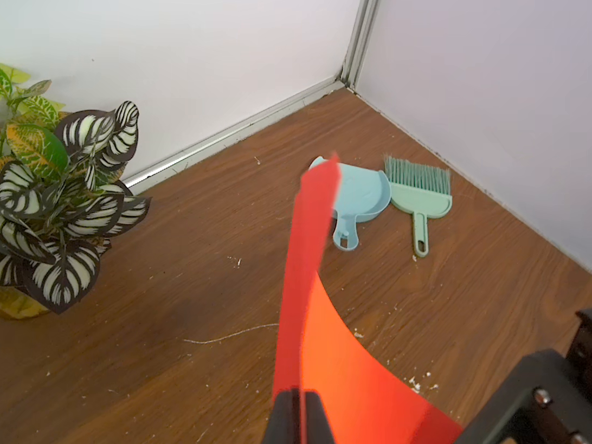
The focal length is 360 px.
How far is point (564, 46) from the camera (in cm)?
53.3
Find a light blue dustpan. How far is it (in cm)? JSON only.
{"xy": [362, 199], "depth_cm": 61.3}
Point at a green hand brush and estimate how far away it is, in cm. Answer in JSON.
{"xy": [420, 184], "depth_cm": 66.1}
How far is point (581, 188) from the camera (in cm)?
59.6
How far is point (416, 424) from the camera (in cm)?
17.4
